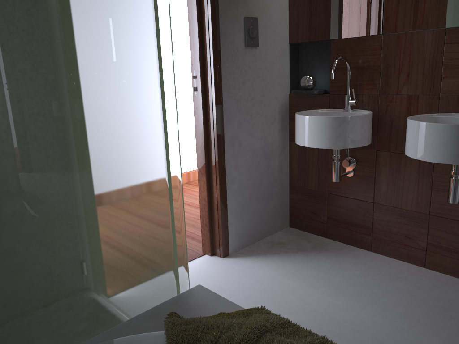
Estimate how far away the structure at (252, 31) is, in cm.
232.0
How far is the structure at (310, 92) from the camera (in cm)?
254.3
